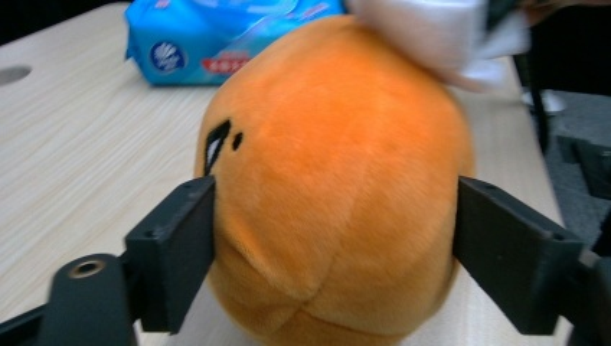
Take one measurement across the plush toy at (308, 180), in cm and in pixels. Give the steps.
Actual size ≈ 6.5 cm
Edge pixels: (216, 180), (457, 180)
Size in the image = 457 - 216 = 241 px
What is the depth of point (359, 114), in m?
0.076
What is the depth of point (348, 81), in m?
0.081
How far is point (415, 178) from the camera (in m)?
0.075
